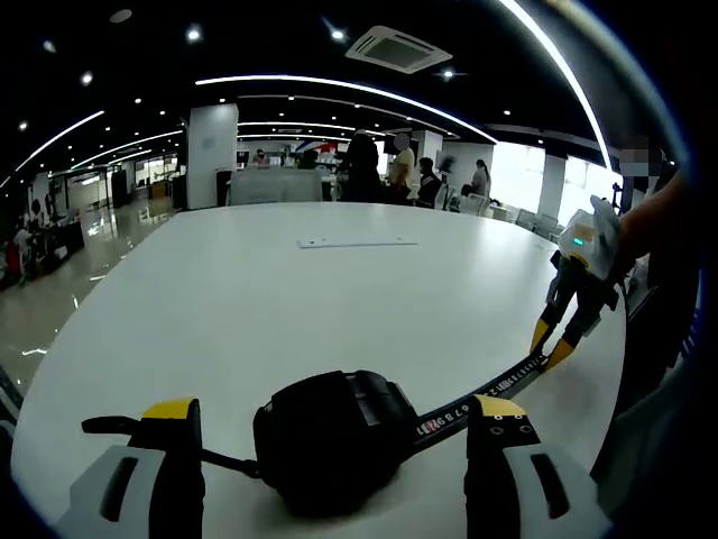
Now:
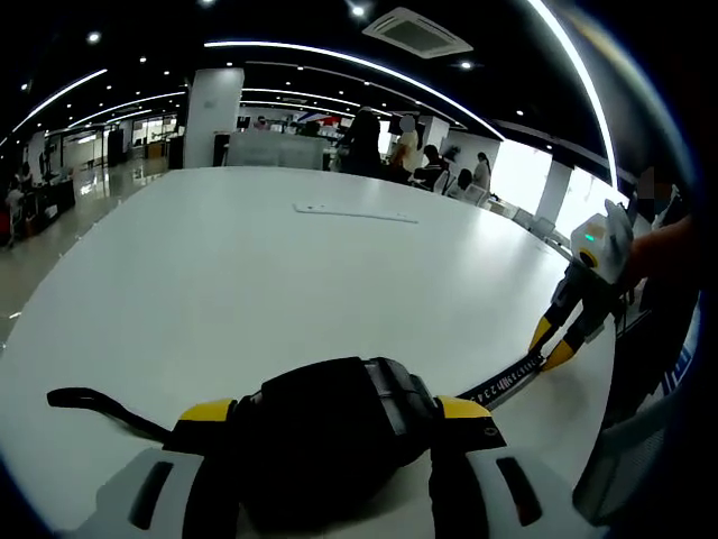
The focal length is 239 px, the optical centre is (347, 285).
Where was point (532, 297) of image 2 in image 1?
[537, 295]
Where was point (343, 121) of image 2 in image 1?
[340, 147]
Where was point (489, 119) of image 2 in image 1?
[480, 125]
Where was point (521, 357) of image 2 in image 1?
[522, 358]
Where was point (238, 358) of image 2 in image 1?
[257, 385]
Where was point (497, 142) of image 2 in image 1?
[491, 146]
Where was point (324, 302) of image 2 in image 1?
[332, 330]
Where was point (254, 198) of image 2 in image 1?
[260, 236]
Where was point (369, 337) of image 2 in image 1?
[375, 357]
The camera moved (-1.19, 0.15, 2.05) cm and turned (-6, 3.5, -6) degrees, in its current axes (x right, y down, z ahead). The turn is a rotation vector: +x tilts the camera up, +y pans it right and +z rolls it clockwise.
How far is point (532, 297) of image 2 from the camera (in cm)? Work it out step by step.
Match in image 1: (537, 295)
Lens distortion: too large to triangulate
Depth: about 33.0 cm
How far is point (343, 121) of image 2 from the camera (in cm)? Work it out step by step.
Match in image 1: (340, 147)
Lens distortion: too large to triangulate
Depth: about 504.9 cm
